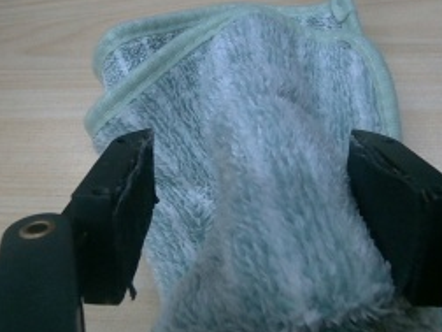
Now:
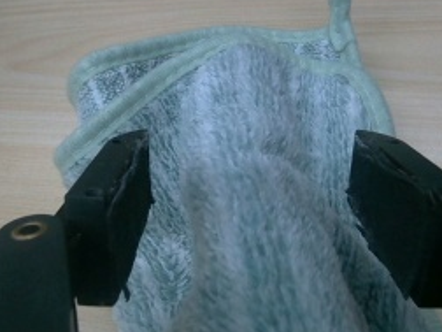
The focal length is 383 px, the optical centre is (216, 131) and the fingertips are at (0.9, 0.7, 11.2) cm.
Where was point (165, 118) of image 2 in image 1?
[185, 83]
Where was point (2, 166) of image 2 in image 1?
[24, 138]
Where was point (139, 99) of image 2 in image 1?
[162, 64]
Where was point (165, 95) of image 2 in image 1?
[184, 62]
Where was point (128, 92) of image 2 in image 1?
[152, 58]
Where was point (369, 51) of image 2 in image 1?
[365, 20]
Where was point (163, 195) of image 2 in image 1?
[187, 152]
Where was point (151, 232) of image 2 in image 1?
[177, 185]
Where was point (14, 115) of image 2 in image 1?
[33, 93]
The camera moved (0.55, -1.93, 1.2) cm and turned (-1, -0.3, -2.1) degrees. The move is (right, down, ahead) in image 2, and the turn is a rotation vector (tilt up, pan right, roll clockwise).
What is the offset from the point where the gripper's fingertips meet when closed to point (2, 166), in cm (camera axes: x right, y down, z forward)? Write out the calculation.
Same point in image 1: (24, 138)
Lens distortion: small
With the camera's turn undone = (24, 138) rotated by (1, 0.3, 2.1) degrees = (26, 124)
Parallax in y = 124 - 166 = -42 px
Pixels from centre = 124 - 131 = -7 px
Depth = (focal length * move down - pixels from centre * move ahead) / parallax = (383 * (-1.93) - (-7) * 1.2) / (-42) = (-739.19 - (-8.4)) / (-42) = -730.79 / (-42) = 17.4 cm
Right of the camera = (x - centre x) * depth / focal length = (2 - 216) * 17.4 / 383 = -9.7 cm
Down from the camera = (y - centre y) * depth / focal length = (166 - 131) * 17.4 / 383 = 1.6 cm
From the fingertips = (right, down, depth) - fingertips = (-9.7, 1.6, 17.4) - (0.9, 0.7, 11.2) = (-10.6, 0.9, 6.2) cm
Between the fingers? no
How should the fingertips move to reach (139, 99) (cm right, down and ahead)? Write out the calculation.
Same point in image 1: (162, 64)
Lens distortion: small
With the camera's turn undone = (162, 64) rotated by (1, 0.3, 2.1) degrees = (166, 55)
Parallax in y = 55 - 99 = -44 px
Pixels from centre = 55 - 131 = -76 px
Depth = (focal length * move down - pixels from centre * move ahead) / parallax = (383 * (-1.93) - (-76) * 1.2) / (-44) = (-739.19 - (-91.2)) / (-44) = -647.99 / (-44) = 14.7 cm
Right of the camera = (x - centre x) * depth / focal length = (139 - 216) * 14.7 / 383 = -3.0 cm
Down from the camera = (y - centre y) * depth / focal length = (99 - 131) * 14.7 / 383 = -1.2 cm
From the fingertips = (right, down, depth) - fingertips = (-3.0, -1.2, 14.7) - (0.9, 0.7, 11.2) = (-3.9, -1.9, 3.5) cm
Between the fingers? no
